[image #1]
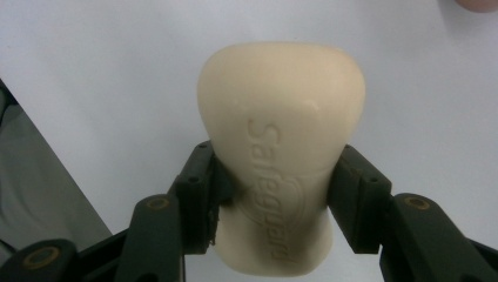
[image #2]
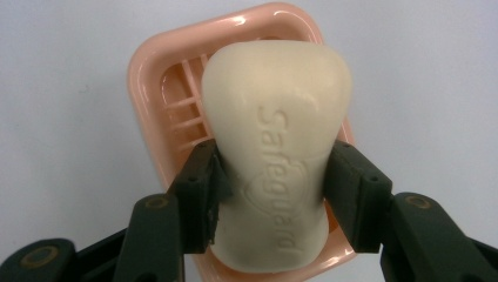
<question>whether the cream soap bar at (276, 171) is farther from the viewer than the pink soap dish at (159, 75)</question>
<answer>No.</answer>
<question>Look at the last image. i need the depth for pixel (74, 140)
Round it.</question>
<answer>13 centimeters from the camera.</answer>
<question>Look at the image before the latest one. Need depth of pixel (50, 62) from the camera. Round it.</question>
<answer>I'd estimate 13 centimeters.</answer>
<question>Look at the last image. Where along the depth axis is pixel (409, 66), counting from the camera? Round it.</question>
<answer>Its depth is about 16 centimeters.</answer>
